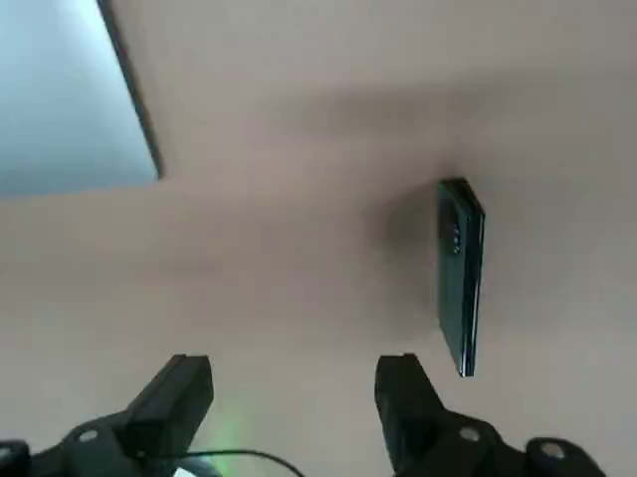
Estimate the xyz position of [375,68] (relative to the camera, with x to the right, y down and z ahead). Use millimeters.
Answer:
(39, -125, 274)

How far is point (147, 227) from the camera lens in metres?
0.353

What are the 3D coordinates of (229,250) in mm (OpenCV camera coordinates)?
(-86, 8, 360)

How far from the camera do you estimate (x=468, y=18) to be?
0.255m

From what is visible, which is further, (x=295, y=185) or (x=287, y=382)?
(x=287, y=382)

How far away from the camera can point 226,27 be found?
0.268 metres

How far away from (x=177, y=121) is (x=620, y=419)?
0.561 m

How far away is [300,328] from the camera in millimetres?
401

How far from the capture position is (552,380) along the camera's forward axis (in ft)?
1.356

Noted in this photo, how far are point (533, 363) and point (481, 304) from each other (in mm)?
103

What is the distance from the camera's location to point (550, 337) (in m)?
0.384

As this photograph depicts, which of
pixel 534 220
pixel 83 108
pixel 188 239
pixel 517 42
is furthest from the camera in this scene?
pixel 188 239

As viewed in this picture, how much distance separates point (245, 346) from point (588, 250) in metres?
0.344

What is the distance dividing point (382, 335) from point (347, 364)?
5.6 cm

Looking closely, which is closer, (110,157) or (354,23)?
(354,23)

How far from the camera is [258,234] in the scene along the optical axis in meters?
0.348

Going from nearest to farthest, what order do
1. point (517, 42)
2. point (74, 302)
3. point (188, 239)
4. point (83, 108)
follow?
point (517, 42)
point (83, 108)
point (188, 239)
point (74, 302)

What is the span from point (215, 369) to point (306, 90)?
12.63 inches

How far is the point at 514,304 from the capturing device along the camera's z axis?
0.367 meters

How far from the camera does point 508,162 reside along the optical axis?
301mm

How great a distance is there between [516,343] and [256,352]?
27.3 centimetres

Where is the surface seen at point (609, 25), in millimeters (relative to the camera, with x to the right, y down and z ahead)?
(189, -143, 251)

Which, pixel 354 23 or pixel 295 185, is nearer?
pixel 354 23
